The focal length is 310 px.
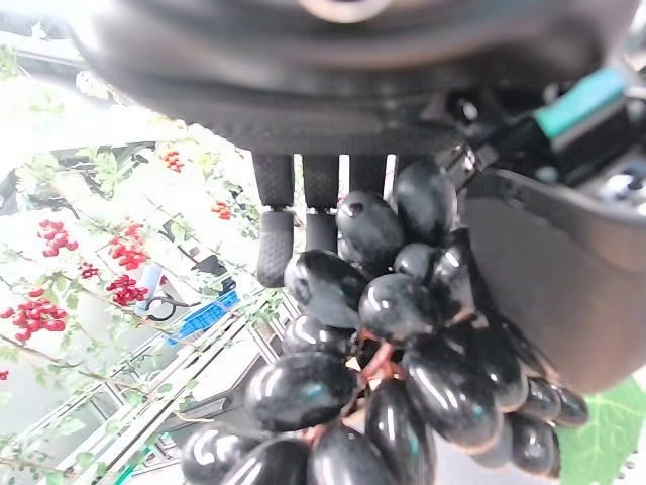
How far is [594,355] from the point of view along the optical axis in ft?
0.192

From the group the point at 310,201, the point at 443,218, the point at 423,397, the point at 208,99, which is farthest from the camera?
the point at 310,201

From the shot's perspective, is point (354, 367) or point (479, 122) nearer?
point (479, 122)

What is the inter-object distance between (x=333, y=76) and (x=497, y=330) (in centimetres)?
7.0

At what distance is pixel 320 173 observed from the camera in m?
0.133

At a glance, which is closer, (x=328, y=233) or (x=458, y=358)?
(x=458, y=358)

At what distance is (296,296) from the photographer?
0.314ft

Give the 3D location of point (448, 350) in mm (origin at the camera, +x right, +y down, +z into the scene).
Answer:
(29, 25, 80)

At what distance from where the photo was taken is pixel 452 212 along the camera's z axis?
105 mm

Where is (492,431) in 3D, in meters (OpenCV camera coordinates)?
(0.035, 0.041, 0.070)

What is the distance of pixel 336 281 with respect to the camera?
0.301 ft

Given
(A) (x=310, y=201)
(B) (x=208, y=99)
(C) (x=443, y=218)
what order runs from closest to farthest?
(B) (x=208, y=99) < (C) (x=443, y=218) < (A) (x=310, y=201)

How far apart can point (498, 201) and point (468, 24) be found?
0.106 feet

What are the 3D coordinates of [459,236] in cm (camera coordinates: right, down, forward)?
(3.3, -0.4, 8.3)

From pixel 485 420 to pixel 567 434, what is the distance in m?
0.134

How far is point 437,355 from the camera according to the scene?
78 mm

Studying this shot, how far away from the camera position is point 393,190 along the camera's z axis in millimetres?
123

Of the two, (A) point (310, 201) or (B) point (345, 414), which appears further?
(A) point (310, 201)

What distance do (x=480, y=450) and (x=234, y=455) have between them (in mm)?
59

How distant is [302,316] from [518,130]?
0.079m

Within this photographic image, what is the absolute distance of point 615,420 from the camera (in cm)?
15.9

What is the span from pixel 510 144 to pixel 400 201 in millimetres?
56

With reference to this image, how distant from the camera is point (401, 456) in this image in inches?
2.85
